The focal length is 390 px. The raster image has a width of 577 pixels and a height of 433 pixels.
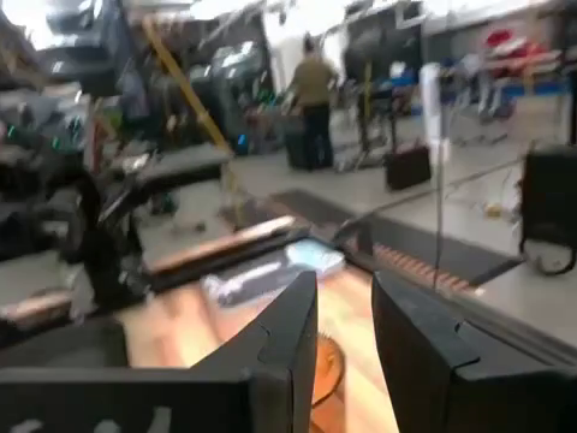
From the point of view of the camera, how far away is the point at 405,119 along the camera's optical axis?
188.85 inches

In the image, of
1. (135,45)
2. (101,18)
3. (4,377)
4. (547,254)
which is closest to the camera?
(4,377)

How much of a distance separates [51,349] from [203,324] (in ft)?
0.713

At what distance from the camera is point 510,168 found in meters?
3.516

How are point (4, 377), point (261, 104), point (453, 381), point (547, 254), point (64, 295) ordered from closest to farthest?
point (4, 377) → point (453, 381) → point (64, 295) → point (547, 254) → point (261, 104)

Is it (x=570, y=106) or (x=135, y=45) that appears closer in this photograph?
(x=135, y=45)

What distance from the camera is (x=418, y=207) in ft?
9.906

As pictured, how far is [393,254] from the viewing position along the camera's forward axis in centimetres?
233.8

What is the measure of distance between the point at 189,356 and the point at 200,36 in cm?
501.0

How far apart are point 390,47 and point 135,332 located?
4.781 m

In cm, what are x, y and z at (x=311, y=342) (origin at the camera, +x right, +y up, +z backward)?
(0.5, -2.7, -8.4)

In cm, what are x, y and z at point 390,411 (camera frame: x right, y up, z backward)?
(9.6, -18.4, -35.8)

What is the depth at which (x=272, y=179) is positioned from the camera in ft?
15.483

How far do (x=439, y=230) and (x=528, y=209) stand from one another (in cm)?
60.3

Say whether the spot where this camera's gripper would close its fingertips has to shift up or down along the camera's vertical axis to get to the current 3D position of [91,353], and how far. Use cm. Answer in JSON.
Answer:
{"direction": "down", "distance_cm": 16.9}

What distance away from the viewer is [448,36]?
14.805 ft

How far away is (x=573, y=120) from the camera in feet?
8.174

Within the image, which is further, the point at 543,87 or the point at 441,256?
the point at 543,87

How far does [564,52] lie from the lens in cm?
239.3

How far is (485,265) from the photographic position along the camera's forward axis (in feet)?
6.711

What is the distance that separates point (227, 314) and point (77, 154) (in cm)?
32.2

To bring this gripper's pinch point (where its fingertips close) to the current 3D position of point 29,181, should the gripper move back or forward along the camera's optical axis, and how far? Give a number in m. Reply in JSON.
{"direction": "forward", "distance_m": 0.375}

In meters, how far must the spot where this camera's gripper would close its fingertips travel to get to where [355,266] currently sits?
0.552

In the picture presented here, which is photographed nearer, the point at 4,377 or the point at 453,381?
the point at 4,377

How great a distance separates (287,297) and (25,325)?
67.7 centimetres

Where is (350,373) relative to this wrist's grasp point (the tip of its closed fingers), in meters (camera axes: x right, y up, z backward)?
(0.050, -0.151, -0.307)

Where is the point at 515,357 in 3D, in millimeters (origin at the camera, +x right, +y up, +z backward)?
(37, -23, -60)
